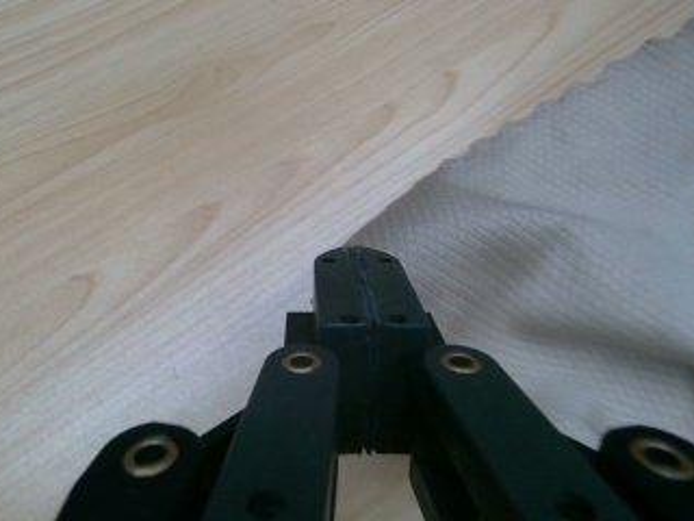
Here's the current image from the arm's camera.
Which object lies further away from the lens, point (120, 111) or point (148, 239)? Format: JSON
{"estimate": "point (120, 111)"}
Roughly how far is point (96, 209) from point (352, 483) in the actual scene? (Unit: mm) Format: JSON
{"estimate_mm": 131}
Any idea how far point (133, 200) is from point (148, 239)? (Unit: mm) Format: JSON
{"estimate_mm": 19}
